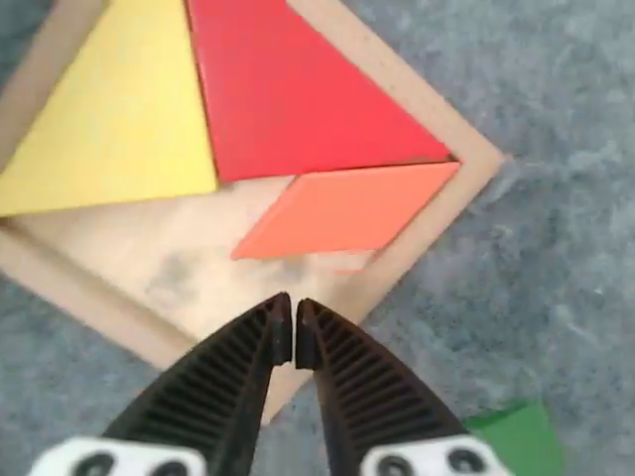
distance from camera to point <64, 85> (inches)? Its depth is about 5.2 inches.
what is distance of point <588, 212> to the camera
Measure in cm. Estimated at 16.1 centimeters.
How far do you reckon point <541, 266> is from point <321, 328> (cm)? Roughly 9.5 centimeters.
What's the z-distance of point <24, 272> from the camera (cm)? About 14.8 centimeters from the camera.
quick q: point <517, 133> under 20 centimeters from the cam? Yes
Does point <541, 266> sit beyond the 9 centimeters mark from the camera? Yes
